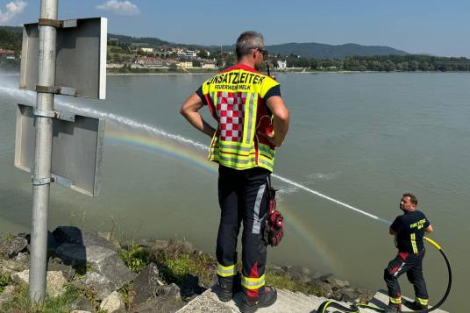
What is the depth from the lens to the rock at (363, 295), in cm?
755.1
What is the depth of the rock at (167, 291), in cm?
449.2
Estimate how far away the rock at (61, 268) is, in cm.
472.7
